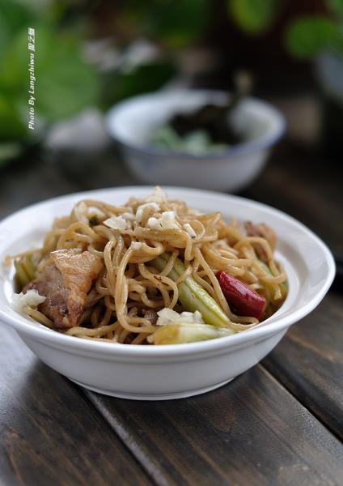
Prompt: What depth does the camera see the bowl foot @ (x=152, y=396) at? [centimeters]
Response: 53.2 centimetres from the camera.

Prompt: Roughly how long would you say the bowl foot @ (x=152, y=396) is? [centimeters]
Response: 8.6 centimetres, roughly.

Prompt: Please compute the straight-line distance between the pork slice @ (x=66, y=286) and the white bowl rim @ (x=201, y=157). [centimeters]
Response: 25.7 centimetres

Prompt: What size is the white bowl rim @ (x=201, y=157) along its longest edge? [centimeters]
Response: That's around 14.2 centimetres.

